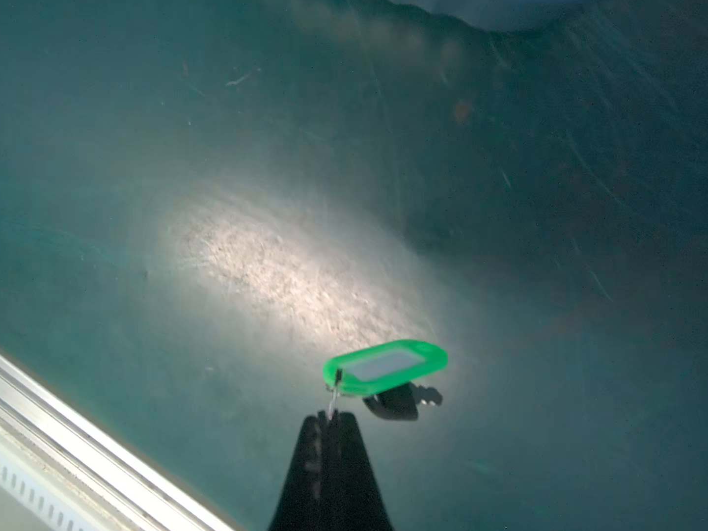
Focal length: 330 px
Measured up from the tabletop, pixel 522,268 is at 0.000 m.
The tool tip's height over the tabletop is 0.090 m.
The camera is 0.170 m above the tabletop.
